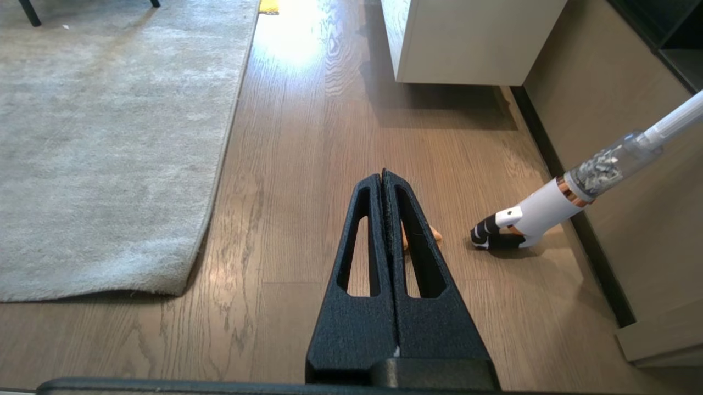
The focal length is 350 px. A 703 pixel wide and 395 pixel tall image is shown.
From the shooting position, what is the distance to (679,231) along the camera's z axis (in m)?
0.637

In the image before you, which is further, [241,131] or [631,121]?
[241,131]

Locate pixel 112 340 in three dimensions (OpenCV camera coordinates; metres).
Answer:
(-0.453, 0.272, 0.669)

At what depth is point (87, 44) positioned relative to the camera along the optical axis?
1186 millimetres

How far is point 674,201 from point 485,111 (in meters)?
0.588

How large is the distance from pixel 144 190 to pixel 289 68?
0.612 m

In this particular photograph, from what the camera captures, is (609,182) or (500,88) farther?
(500,88)

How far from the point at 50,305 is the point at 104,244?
145 millimetres

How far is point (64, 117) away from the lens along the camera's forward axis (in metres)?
0.985

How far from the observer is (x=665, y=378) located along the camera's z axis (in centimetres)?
69.2

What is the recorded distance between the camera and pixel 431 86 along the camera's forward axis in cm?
118.5

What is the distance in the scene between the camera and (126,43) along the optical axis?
1202 millimetres

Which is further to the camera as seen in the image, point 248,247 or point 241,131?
point 241,131

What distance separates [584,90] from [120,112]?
4.126 ft

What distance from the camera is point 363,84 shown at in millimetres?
1167

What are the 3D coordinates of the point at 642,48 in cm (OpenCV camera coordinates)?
(60.2, -31.0, 69.8)

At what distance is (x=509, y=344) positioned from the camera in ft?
2.318
